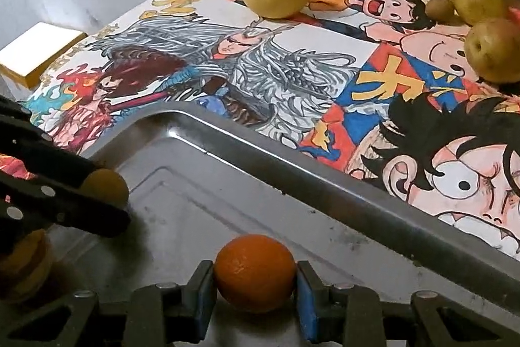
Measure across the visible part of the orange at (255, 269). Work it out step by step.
Actual span ≈ 2.9 cm
Edge pixels: (255, 234), (255, 312)
Span in the image = 312 - 234 = 78 px
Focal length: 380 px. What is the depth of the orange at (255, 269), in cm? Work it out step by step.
Distance from the camera = focal length · actual span / span in the image = 380 · 2.9 / 78 = 14.1 cm
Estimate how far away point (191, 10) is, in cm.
34.7
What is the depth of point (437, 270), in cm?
16.5
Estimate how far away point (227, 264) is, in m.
0.136
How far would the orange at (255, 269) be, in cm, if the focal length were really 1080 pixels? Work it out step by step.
Distance from the camera = focal length · actual span / span in the image = 1080 · 2.9 / 78 = 40.2 cm
